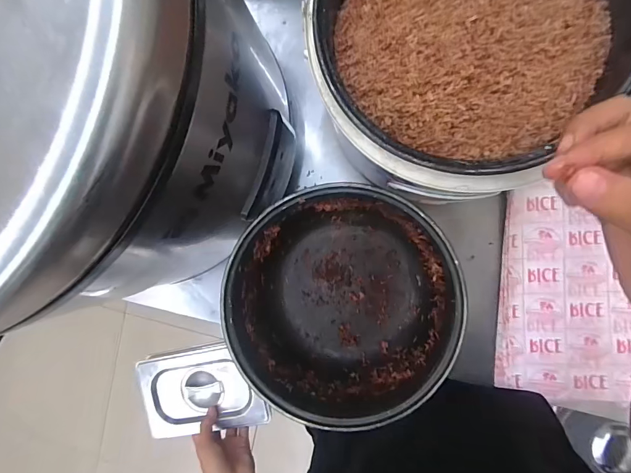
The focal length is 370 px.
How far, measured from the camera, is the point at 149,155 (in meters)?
0.184

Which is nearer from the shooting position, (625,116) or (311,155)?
(625,116)

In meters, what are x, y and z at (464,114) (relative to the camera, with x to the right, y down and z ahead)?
(0.122, -0.099, 0.305)

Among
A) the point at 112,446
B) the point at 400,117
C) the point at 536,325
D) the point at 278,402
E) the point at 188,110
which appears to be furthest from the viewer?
the point at 112,446

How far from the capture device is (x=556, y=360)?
1.500ft

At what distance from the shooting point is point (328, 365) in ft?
1.564

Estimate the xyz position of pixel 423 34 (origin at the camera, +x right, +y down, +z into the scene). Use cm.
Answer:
(8.6, -16.1, 29.8)

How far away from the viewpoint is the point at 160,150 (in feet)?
0.619

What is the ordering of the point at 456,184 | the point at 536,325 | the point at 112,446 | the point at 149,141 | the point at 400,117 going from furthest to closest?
the point at 112,446, the point at 536,325, the point at 400,117, the point at 456,184, the point at 149,141

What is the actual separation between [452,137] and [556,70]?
0.298 feet

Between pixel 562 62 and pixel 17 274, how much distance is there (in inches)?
15.23

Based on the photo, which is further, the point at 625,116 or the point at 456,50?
the point at 456,50

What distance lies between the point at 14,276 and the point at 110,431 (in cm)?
188.9

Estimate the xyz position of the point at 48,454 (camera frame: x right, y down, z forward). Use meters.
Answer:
(-1.179, 0.961, 1.650)

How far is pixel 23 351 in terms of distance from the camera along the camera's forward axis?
4.696 ft

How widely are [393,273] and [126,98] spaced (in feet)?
1.259

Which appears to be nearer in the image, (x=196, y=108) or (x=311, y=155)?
(x=196, y=108)

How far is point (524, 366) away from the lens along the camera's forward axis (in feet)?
1.508

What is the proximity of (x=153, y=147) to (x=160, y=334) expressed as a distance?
161.4 cm

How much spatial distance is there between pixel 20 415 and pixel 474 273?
185.2cm

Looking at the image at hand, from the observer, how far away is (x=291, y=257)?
489 millimetres

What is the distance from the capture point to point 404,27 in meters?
0.302

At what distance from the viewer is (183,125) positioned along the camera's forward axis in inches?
7.90
